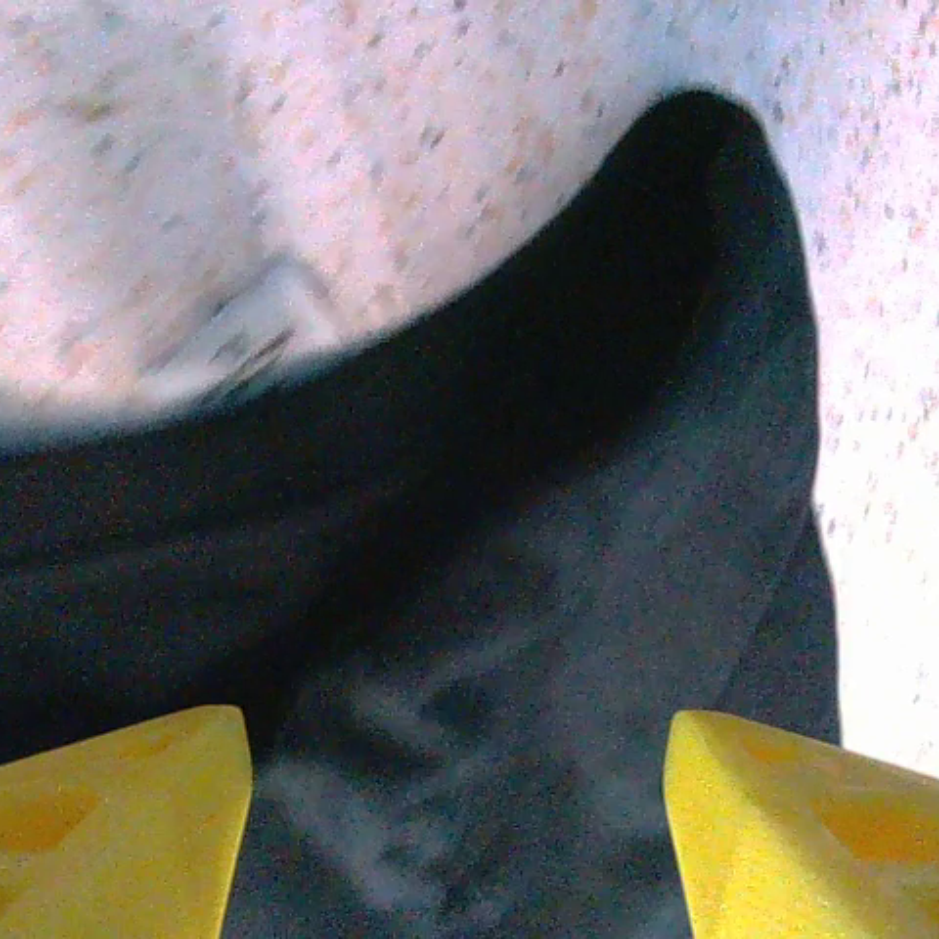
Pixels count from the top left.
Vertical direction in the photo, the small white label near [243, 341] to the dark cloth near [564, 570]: down.
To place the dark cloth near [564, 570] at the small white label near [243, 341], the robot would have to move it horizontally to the left in the image.
